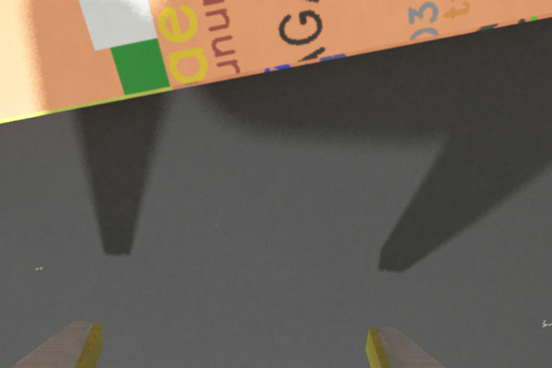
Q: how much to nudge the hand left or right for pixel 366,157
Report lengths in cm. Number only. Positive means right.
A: 3.4
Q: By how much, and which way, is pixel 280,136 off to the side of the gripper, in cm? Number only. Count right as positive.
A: 1.2
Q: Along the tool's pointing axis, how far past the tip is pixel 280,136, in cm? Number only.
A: 1.6
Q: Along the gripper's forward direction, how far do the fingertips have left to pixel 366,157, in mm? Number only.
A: 15
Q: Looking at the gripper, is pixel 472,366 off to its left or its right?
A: right
